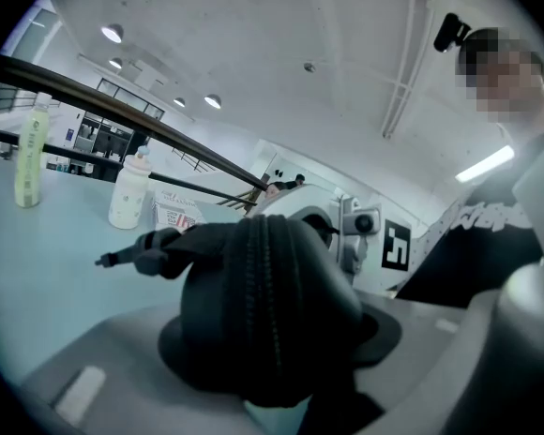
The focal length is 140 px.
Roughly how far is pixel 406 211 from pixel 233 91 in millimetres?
6177

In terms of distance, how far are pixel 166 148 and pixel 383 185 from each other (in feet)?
27.317

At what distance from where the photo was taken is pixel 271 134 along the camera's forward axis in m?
3.626

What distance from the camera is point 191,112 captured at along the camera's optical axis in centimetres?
488.6

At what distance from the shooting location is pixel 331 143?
118.46 inches

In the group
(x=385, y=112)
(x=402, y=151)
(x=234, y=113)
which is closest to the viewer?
(x=385, y=112)

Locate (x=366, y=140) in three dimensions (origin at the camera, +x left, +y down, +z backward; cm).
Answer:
(-219.0, -183.4, -266.5)

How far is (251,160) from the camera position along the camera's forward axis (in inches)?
169.28

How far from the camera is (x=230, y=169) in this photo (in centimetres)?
91.4

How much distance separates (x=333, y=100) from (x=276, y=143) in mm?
1827

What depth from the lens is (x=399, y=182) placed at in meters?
2.396

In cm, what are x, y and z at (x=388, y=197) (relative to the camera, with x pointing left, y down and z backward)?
(-253.9, -44.4, -250.3)

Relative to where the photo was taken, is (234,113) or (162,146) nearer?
(234,113)

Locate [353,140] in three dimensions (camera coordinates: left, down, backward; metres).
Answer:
(-1.901, -1.848, -2.792)

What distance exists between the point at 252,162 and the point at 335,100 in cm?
299.1

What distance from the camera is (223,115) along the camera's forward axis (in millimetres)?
4275

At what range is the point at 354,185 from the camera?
4.339 m

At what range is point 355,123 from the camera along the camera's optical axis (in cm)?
273.1

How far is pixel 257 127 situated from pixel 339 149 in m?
2.437

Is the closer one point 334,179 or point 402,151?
point 402,151

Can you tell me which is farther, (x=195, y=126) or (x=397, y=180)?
(x=195, y=126)

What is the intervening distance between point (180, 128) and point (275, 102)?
4845mm

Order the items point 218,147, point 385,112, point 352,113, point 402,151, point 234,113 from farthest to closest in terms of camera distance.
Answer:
point 218,147, point 234,113, point 352,113, point 402,151, point 385,112
